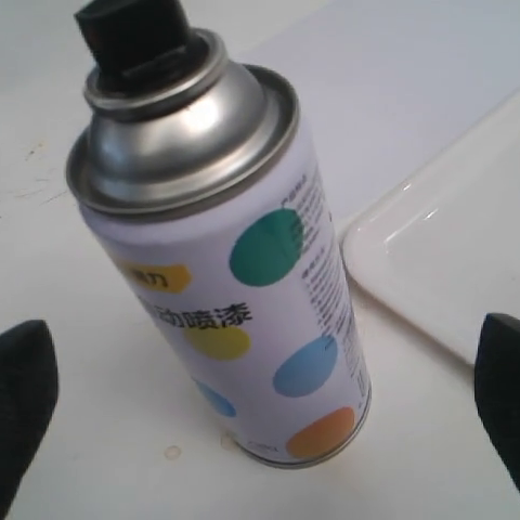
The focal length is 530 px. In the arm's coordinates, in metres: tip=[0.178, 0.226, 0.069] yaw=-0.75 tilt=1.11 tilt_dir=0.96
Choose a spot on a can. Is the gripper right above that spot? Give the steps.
Can: pixel (235, 293)
Going straight down, the gripper lands at: (323, 510)
Error right in the image ~ -0.004 m
Error up in the image ~ 0.019 m
Image right, in the arm's axes = (cos(yaw), sin(yaw)) = (cos(-0.75), sin(-0.75)) = (0.732, -0.682)
Image up, in the arm's axes = (-sin(yaw), cos(yaw)) = (0.682, 0.732)
Move = error right * image right + error up * image up = -0.004 * (0.732, -0.682) + 0.019 * (0.682, 0.732) = (0.010, 0.017) m
Target = tip + move = (0.178, 0.226) + (0.010, 0.017) = (0.188, 0.243) m
Length of the move = sqrt(0.010**2 + 0.017**2) = 0.01972 m
Lined up (within 0.02 m)? 0.01972 < 0.02, so yes
